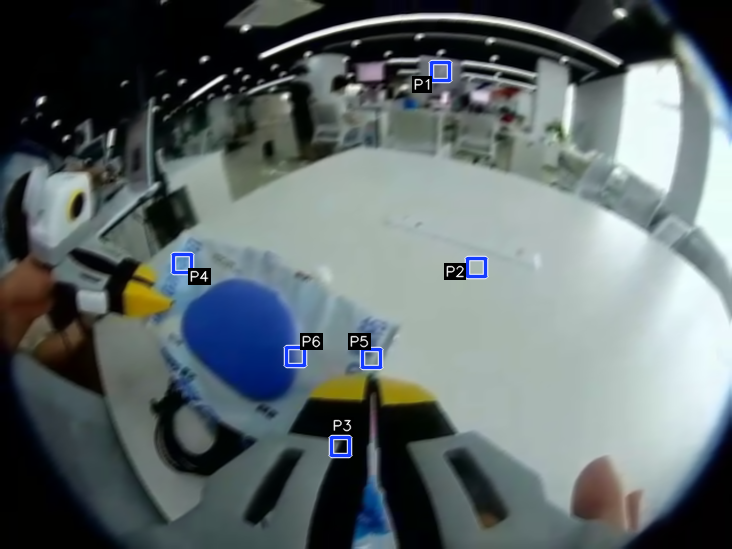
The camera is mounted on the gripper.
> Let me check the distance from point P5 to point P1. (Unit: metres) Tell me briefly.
Close to 3.378 m.
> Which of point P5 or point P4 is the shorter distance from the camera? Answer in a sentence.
Point P5 is nearer.
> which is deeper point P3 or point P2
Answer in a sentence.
Point P2 is more distant.
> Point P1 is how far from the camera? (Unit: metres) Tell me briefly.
Maybe 2.192 m.
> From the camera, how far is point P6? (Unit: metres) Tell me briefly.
Maybe 0.142 m.
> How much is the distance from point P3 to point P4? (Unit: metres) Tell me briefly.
Around 0.210 m, point to point.
